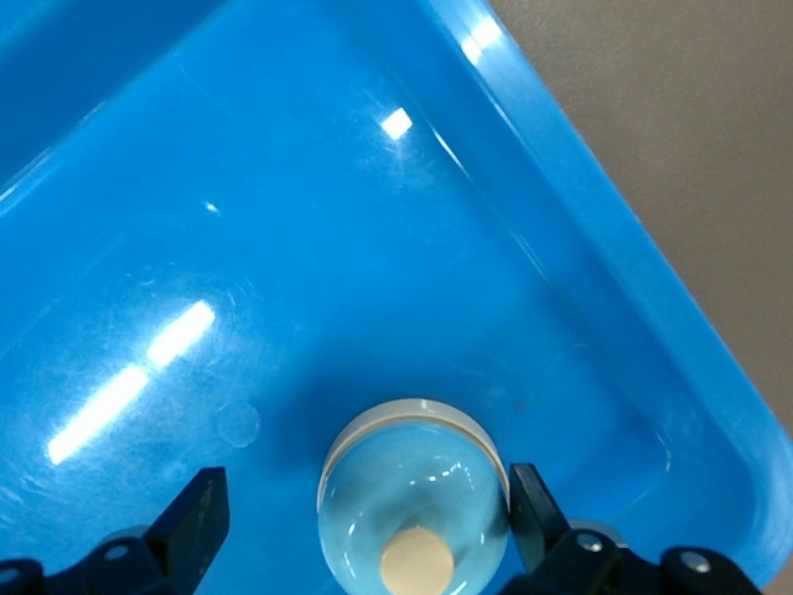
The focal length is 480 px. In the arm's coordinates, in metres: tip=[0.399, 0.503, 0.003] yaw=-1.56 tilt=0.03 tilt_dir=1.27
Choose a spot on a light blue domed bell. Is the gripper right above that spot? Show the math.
Light blue domed bell: at (415, 502)
Spot straight below the gripper: (367, 474)
Error right in the image ≈ 0.016 m
Error up in the image ≈ 0.005 m, after correcting for the viewing angle (in raw pixels, the point is below the landing spot)
Image right, in the arm's axes = (cos(yaw), sin(yaw)) = (cos(-1.56), sin(-1.56)) = (0.011, -1.000)
Image up, in the arm's axes = (-sin(yaw), cos(yaw)) = (1.000, 0.011)
Move = error right × image right + error up × image up = 0.016 × (0.011, -1.000) + 0.005 × (1.000, 0.011) = (0.005, -0.016) m
Target = tip + move = (0.399, 0.503) + (0.005, -0.016) = (0.404, 0.487) m
Distance to move = √(0.005² + (-0.016)²) = 0.017 m
Lined up (within 0.02 m)? 0.017 < 0.02, so yes
